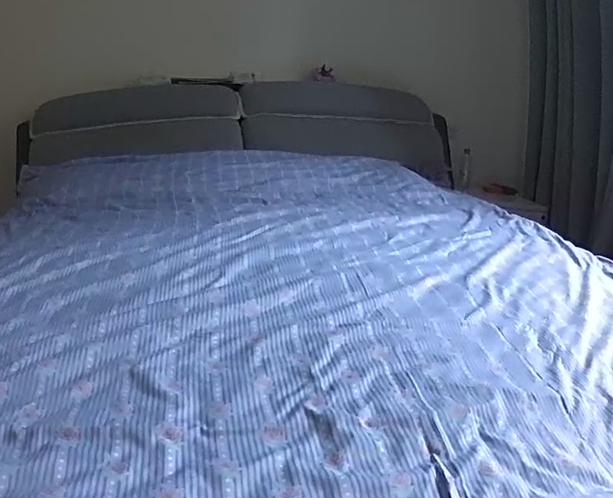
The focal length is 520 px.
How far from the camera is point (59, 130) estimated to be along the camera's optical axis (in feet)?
6.508

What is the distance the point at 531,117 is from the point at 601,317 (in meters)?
2.079

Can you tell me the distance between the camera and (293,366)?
0.594 m

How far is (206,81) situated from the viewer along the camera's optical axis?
2.238m

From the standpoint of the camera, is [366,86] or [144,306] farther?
[366,86]

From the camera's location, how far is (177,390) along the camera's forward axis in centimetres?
53.1

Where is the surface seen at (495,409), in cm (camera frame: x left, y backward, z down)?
(-22.0, -54.0, 16.8)

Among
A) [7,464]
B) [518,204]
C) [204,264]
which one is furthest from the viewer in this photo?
[518,204]

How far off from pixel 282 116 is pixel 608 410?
1.860 m

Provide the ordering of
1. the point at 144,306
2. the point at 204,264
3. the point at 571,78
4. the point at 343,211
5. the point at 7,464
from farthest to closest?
the point at 571,78 → the point at 343,211 → the point at 204,264 → the point at 144,306 → the point at 7,464

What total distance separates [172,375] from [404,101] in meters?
2.080

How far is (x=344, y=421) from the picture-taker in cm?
50.1

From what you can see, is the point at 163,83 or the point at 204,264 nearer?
the point at 204,264

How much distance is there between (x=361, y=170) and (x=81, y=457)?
1.588 metres

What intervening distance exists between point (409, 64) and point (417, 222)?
1.464 m

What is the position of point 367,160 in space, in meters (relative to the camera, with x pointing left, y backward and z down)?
(-0.240, -2.006, -0.351)

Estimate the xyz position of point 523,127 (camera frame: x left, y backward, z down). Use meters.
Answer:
(-1.226, -2.709, -0.745)

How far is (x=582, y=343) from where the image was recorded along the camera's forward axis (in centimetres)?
71.1

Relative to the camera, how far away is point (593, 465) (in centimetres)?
47.2

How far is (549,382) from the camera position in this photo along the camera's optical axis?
1.990 feet

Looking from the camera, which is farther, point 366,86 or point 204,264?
point 366,86

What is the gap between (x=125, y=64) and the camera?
2.224m

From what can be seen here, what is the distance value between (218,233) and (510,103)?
222.2 cm
